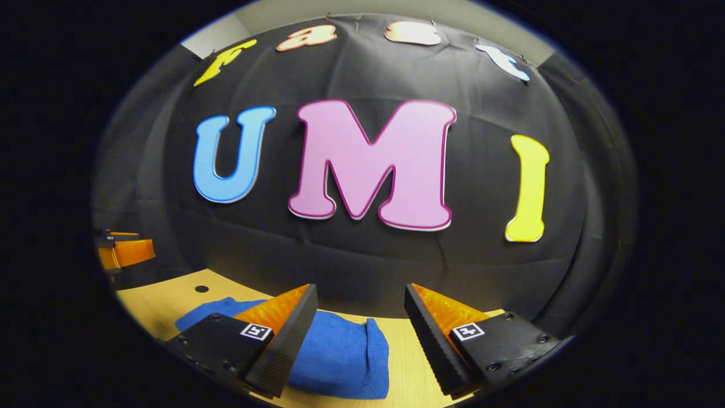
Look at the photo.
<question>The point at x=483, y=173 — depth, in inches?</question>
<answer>12.4 in</answer>
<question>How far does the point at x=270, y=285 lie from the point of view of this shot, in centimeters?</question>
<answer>38.9 cm</answer>
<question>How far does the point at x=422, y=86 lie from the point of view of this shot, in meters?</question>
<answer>0.312 m</answer>
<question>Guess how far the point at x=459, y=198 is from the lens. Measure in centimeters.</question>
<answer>32.7 cm</answer>
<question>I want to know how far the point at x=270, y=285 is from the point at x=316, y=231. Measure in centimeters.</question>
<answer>22.8 cm</answer>
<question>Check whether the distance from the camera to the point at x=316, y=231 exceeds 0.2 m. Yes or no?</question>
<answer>yes</answer>
